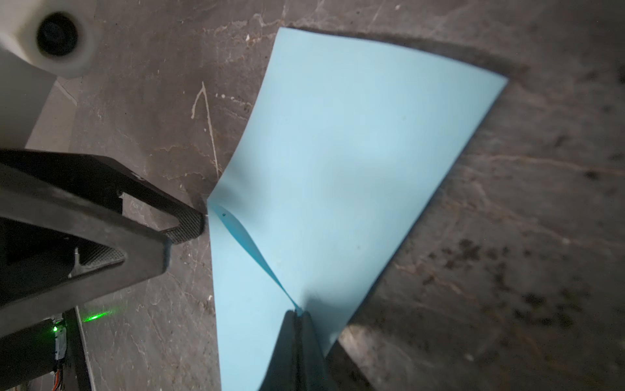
Along the depth axis, the spot at <319, 160> lies beyond the spot at <478, 296> by 0.031 m.
In camera coordinates, the spot at <407, 143> has a depth of 0.076 m.
Measured from the camera, the spot at <59, 349> is 0.277 m away.
Between the spot at <301, 262> and the spot at <394, 261>, the more distant from the lens is the spot at <301, 262>.
Measured from the camera, the spot at <516, 197> is 0.061 m away.
